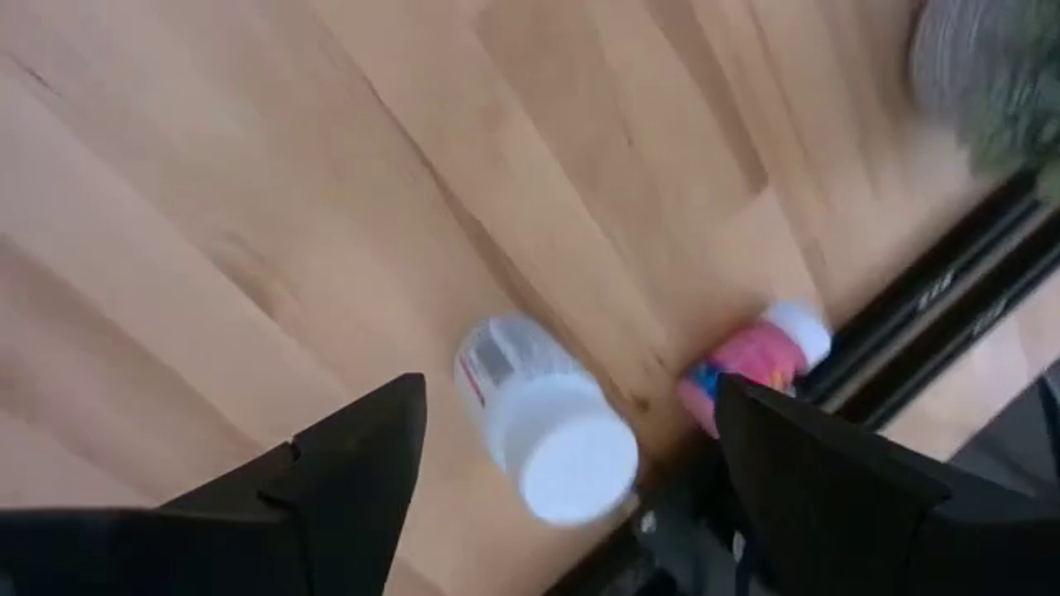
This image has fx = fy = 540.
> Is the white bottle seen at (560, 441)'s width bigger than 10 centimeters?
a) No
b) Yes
a
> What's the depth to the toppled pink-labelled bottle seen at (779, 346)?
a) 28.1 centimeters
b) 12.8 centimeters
a
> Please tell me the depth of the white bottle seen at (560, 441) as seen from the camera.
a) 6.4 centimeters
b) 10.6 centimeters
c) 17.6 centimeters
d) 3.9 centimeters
c
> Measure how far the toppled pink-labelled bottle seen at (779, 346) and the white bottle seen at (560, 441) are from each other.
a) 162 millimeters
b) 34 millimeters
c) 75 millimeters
a
